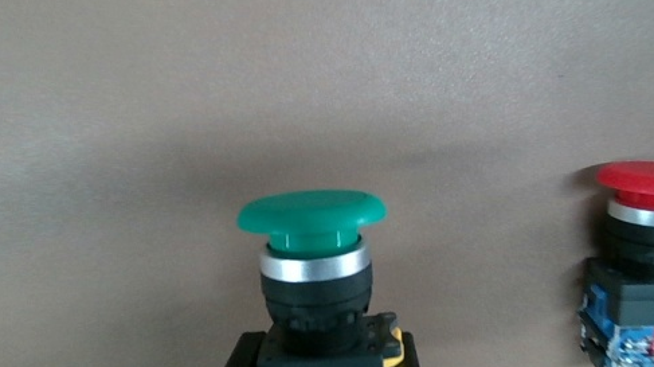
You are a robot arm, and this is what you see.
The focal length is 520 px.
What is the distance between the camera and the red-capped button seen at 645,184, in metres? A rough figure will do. Somewhere near 0.17 metres.
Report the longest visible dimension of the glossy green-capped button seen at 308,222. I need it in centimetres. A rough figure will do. Somewhere around 3 centimetres.
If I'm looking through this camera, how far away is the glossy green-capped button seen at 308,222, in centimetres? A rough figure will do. It's 13 centimetres away.
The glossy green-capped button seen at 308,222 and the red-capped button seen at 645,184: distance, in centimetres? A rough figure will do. My estimate is 12 centimetres.
